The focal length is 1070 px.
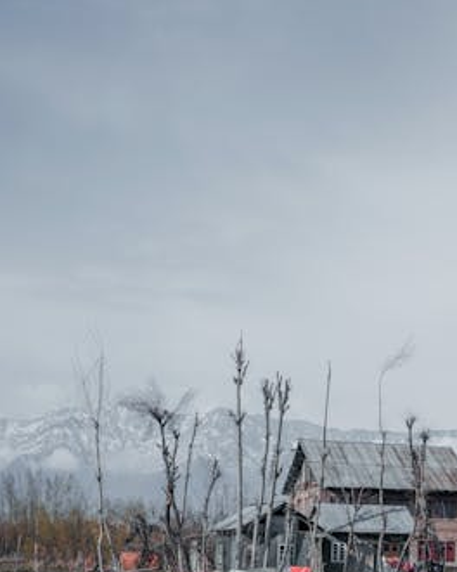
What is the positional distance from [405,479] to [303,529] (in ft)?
33.1

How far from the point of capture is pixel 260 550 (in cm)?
6952

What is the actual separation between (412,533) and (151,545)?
2547 cm

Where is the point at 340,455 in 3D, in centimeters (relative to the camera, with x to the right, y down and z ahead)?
(802, 1216, 7571)

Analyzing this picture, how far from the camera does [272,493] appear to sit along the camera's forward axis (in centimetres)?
6103

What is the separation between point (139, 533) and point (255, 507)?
38.0 feet

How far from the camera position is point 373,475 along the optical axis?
7287 centimetres

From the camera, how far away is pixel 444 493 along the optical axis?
2845 inches

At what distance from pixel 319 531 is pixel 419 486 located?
6.54m

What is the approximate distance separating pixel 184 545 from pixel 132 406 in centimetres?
1346

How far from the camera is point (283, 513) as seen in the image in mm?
68811

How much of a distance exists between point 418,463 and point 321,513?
7609mm

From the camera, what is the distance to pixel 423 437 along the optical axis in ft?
210

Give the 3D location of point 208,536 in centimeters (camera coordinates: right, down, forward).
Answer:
(-145, 1788, 7500)

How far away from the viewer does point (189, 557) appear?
7136cm

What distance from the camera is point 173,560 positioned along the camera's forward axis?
74.7 meters

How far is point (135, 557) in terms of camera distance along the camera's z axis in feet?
255

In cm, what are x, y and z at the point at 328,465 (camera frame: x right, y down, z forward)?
(697, 1260, 7383)
